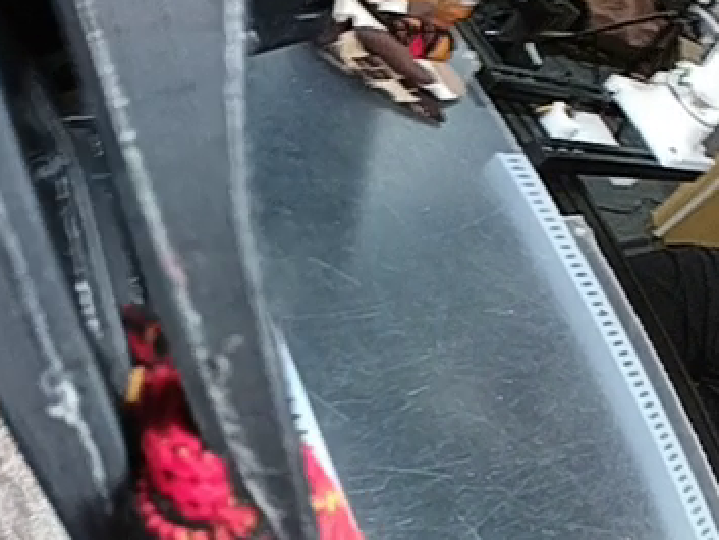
range to point (357, 192) ... 56.4cm
Euclidean distance point (357, 192) to point (695, 3) ... 367.6cm
point (683, 294) z-depth ... 98.1cm
point (190, 351) depth value ... 5.4cm
point (695, 3) depth (from camera) ... 339.3cm
depth to point (335, 339) ... 46.9cm
